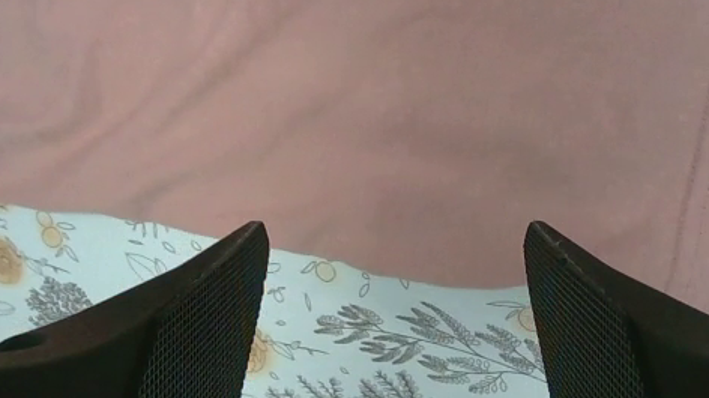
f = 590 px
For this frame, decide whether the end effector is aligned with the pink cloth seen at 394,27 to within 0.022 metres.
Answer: Yes.
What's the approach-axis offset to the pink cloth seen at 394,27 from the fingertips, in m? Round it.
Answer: 0.10 metres.
